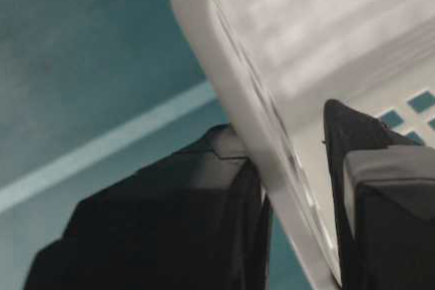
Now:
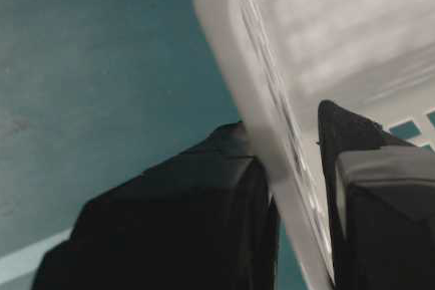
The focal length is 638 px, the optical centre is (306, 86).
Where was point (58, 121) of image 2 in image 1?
[65, 66]
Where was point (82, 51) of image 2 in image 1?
[77, 15]
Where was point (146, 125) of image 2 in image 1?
[125, 65]
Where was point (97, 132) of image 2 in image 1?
[92, 72]
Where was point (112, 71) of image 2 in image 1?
[98, 28]
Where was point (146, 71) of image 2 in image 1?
[121, 26]
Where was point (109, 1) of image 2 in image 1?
out of view
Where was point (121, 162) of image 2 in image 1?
[111, 93]
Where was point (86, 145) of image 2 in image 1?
[85, 82]
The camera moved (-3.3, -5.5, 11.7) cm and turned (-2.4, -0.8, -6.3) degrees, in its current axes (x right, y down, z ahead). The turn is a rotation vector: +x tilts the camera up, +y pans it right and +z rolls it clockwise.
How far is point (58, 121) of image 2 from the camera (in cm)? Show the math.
Match in image 1: (65, 66)
Lens distortion: small
Without the rotation = (65, 66) rotated by (2.4, 0.8, 6.3) degrees = (79, 14)
Disparity in y = 14 - 121 = -107 px
Pixels from centre = 14 - 86 = -72 px
Depth = (focal length * move down - pixels from centre * move ahead) / disparity = (638 * (-5.5) - (-72) * 11.7) / (-107) = (-3509 - (-842.4)) / (-107) = -2666.6 / (-107) = 24.9 cm
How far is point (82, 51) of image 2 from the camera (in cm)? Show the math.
Match in image 1: (77, 15)
Lens distortion: small
Without the rotation = (77, 15) rotated by (2.4, 0.8, 6.3) degrees = (96, -36)
Disparity in y = -36 - 51 = -87 px
Pixels from centre = -36 - 86 = -122 px
Depth = (focal length * move down - pixels from centre * move ahead) / disparity = (638 * (-5.5) - (-122) * 11.7) / (-87) = (-3509 - (-1427.4)) / (-87) = -2081.6 / (-87) = 23.9 cm
